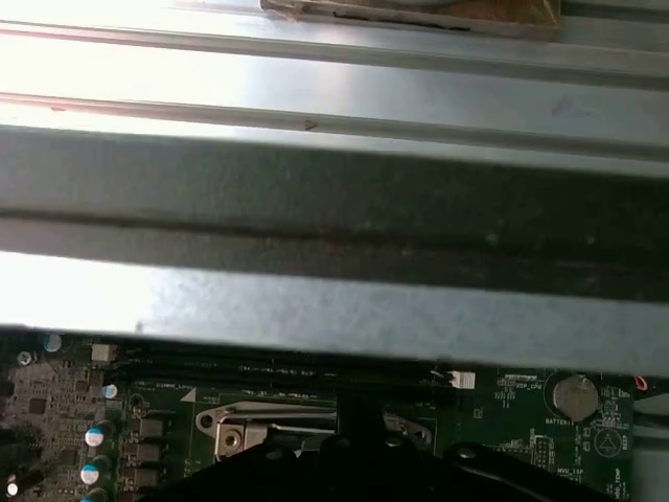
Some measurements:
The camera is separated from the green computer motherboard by eighteen centimetres.
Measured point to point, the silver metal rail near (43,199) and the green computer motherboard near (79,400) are eighteen centimetres apart.
